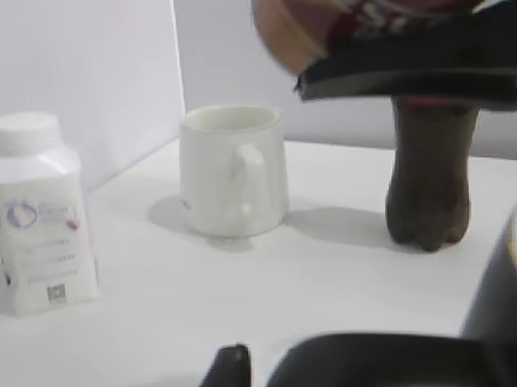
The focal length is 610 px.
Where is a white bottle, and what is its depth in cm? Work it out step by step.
Location: (40, 212)
Edge pixels: (22, 112), (54, 304)
Span in pixels = √((54 - 22)² + (304 - 112)²) = 195 px
Physical span ≈ 12.5 cm
Depth = focal length × physical span / span in pixels = 610 × 12.5 / 195 = 39.1 cm
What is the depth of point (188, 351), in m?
0.360
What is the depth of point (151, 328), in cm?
38.2
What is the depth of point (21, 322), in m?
0.394
